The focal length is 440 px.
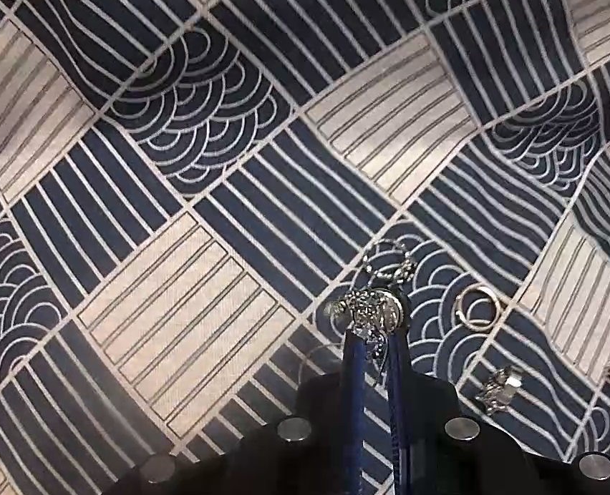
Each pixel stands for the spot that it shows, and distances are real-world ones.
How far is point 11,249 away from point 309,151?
16.4 cm

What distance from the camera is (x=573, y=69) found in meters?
0.199

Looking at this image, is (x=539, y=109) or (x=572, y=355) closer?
(x=572, y=355)

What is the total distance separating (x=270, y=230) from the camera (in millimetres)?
204

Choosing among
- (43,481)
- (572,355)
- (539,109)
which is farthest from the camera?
(539,109)

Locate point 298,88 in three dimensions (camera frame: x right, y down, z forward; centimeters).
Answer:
(-0.4, -7.9, 21.0)

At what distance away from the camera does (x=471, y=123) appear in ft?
0.751

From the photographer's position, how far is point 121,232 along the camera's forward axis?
0.196m

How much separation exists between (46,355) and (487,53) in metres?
0.259

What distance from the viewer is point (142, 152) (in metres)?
0.210

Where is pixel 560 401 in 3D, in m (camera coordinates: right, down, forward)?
(0.124, 0.079, 0.182)

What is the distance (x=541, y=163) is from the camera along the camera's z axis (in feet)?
0.779

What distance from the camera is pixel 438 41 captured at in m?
0.194

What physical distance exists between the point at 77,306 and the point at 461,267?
0.183m

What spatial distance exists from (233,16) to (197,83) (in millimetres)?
39

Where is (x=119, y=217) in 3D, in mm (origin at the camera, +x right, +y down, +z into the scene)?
(-89, -13, 198)

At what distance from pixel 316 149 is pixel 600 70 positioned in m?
0.172

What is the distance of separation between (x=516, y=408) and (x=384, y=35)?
189mm

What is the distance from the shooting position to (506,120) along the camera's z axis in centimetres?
22.6

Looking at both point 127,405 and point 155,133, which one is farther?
point 155,133

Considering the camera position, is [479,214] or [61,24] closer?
[61,24]

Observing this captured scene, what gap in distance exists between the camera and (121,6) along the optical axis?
0.161m

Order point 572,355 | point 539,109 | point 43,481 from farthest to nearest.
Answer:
point 539,109, point 572,355, point 43,481
